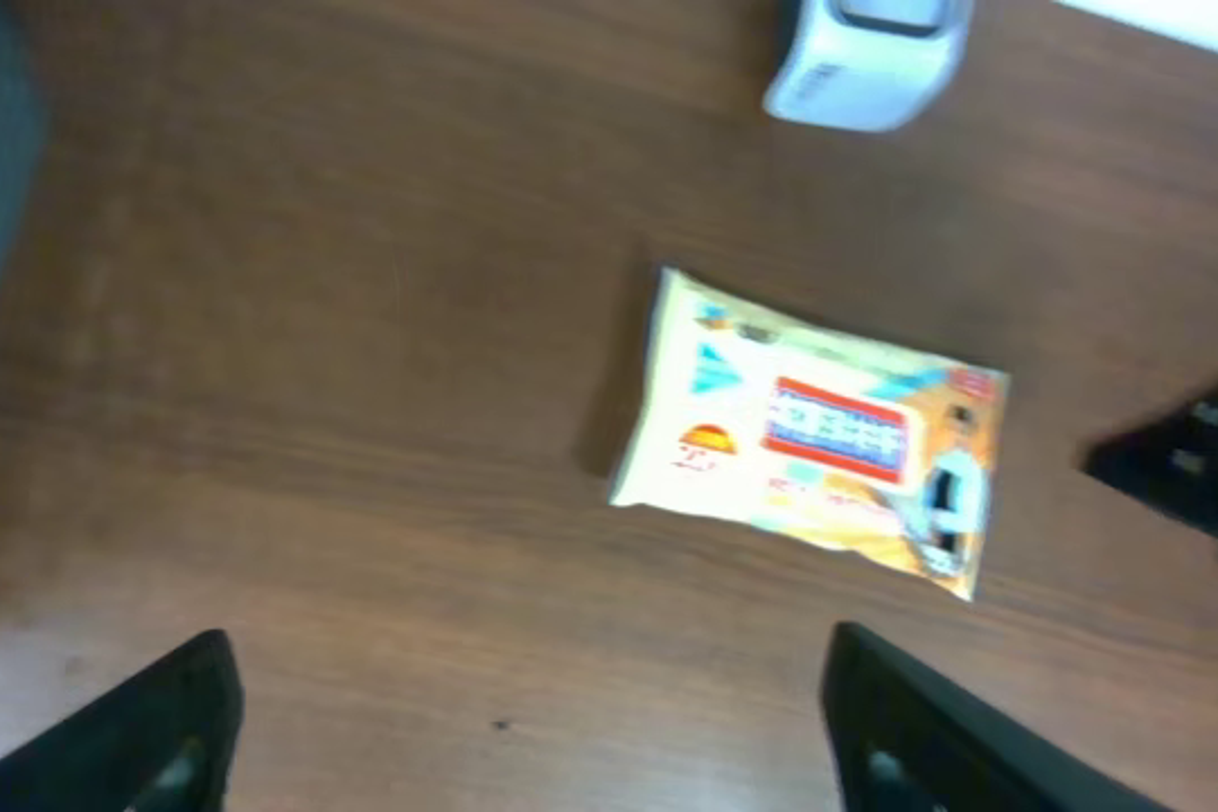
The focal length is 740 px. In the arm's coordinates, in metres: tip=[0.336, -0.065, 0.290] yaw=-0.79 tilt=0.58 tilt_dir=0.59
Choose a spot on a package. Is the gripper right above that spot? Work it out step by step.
Package: at (817, 431)
Going straight down, the gripper lands at: (463, 535)
Error right in the picture ~ 0.189 m
Error up in the picture ~ 0.057 m
Picture right, in the arm's axes = (cos(yaw), sin(yaw)) = (cos(-0.79), sin(-0.79)) = (0.704, -0.710)
Picture up, in the arm's axes = (-sin(yaw), cos(yaw)) = (0.710, 0.704)
Move = error right * picture right + error up * picture up = 0.189 * (0.704, -0.710) + 0.057 * (0.710, 0.704) = (0.174, -0.094) m
Target = tip + move = (0.336, -0.065) + (0.174, -0.094) = (0.510, -0.159) m
Length of the move = sqrt(0.174**2 + (-0.094)**2) = 0.198 m
Lined up (within 0.02 m)? 0.198 >= 0.02, so no
